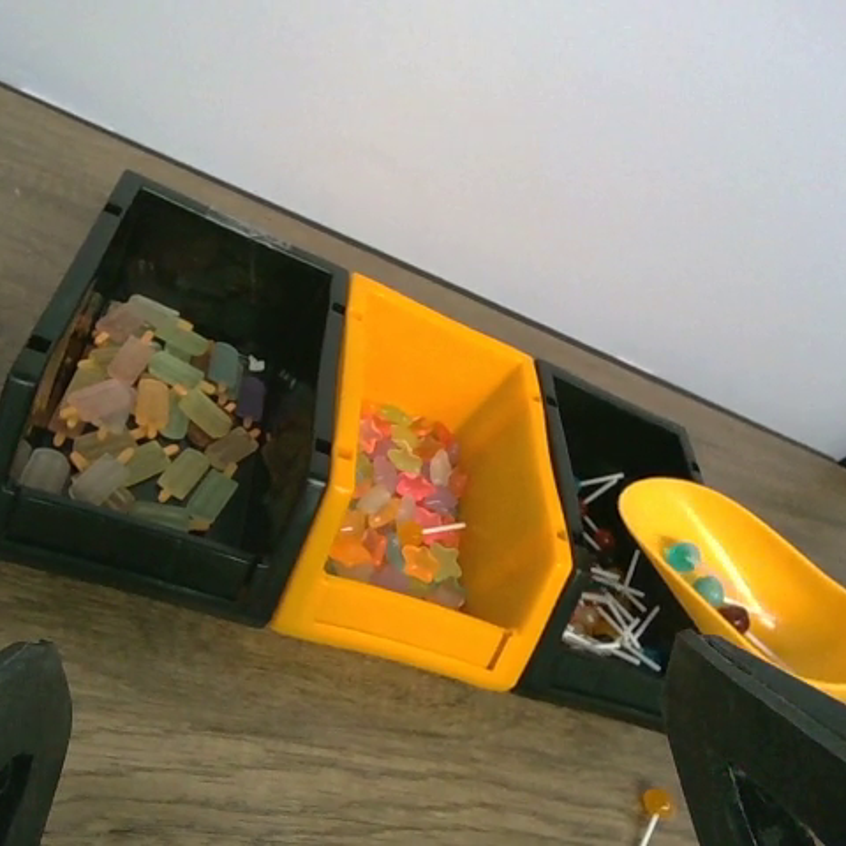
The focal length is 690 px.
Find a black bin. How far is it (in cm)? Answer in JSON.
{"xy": [252, 291], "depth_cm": 36.6}
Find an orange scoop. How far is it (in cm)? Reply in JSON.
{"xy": [811, 626], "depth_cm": 29.2}
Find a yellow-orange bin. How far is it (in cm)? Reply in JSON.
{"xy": [413, 360], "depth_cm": 39.2}
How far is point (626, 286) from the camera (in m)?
0.60
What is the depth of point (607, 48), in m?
0.45
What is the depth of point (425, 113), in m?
0.49
